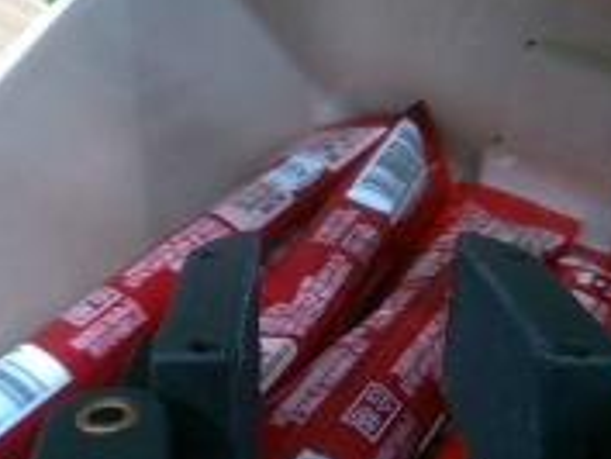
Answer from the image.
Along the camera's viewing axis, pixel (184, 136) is 6 in out.
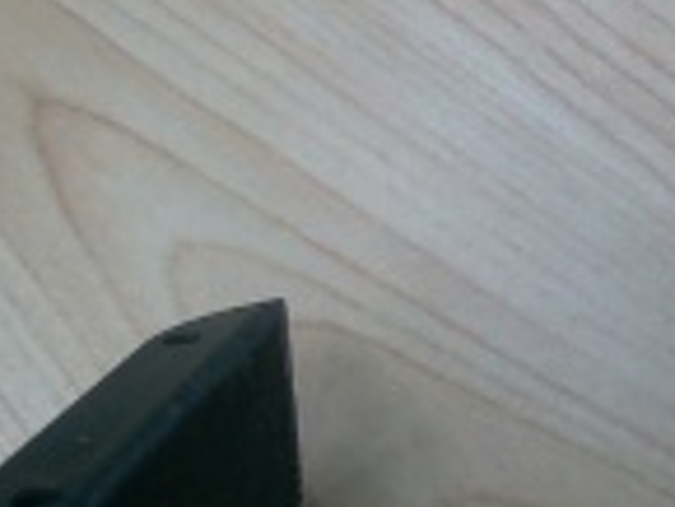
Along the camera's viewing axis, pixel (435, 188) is 5 in out.
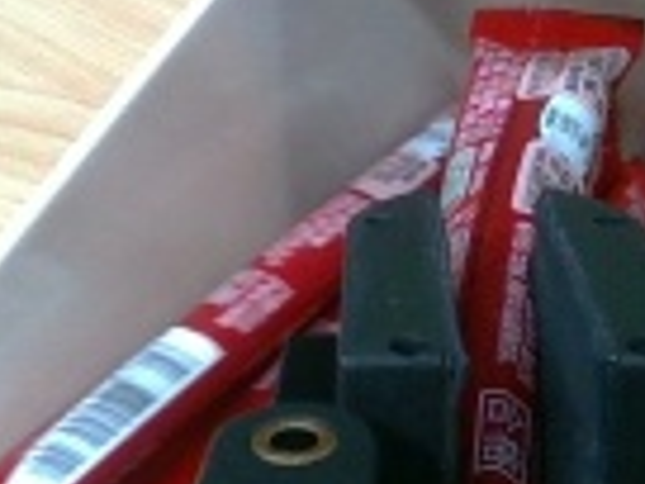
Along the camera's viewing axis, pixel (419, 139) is 8 in out.
